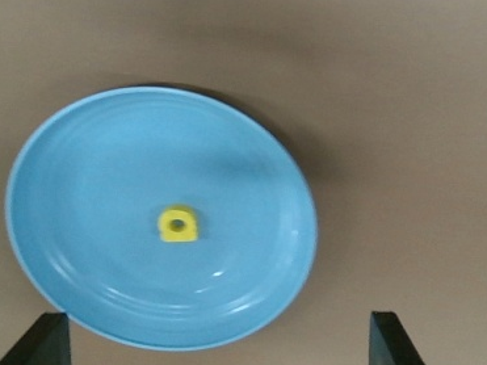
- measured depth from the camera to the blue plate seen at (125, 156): 12.9 in
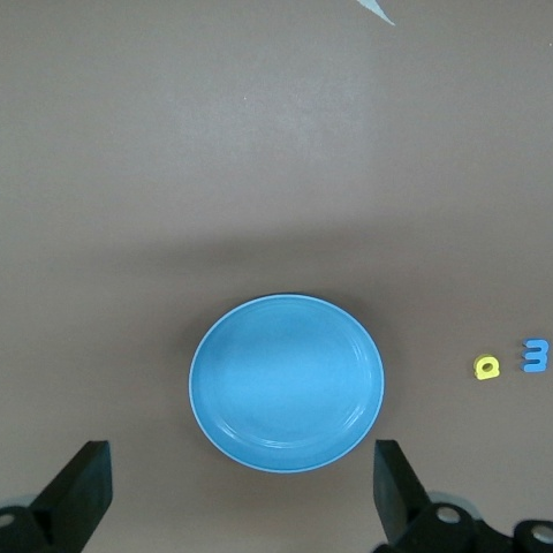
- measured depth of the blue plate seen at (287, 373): 18.4 in
